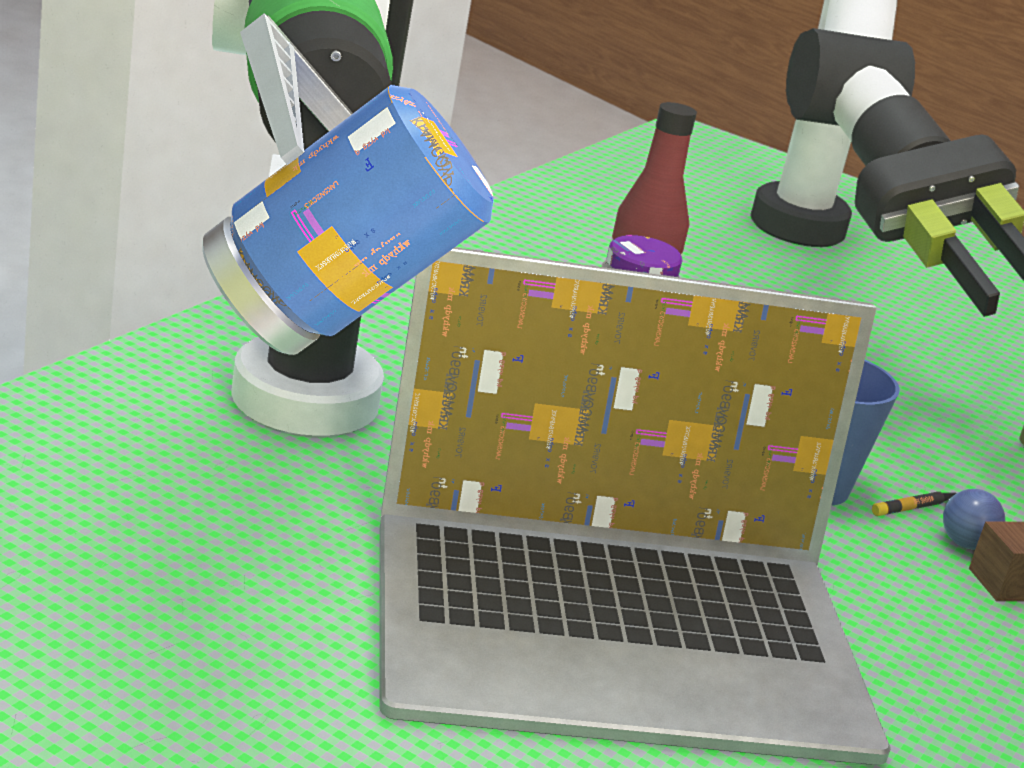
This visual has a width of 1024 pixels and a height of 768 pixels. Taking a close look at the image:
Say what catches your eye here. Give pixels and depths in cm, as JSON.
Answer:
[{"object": "jar", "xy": [348, 221], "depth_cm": 68.2}, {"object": "ball", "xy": [970, 515], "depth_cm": 126.5}]

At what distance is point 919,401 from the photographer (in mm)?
1506

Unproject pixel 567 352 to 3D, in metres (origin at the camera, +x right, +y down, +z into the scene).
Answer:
(0.037, -0.021, 1.144)

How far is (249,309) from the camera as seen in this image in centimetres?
69.6

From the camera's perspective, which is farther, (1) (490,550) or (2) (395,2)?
(1) (490,550)

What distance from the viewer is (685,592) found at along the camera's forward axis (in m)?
1.15

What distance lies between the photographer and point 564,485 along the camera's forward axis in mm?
1174

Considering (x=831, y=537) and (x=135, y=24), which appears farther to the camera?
(x=135, y=24)

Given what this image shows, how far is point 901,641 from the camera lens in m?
1.16

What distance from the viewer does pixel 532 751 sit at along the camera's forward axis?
992 millimetres

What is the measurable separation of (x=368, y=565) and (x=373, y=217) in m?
0.49

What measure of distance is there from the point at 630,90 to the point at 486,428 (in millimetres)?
3542

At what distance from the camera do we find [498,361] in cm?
114.2

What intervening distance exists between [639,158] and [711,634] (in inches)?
37.10

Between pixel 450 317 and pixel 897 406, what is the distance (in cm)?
52.4

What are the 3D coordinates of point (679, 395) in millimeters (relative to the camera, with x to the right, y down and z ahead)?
(113, 8, 1162)

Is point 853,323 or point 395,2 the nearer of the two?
point 395,2

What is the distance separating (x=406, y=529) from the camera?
115.6 centimetres
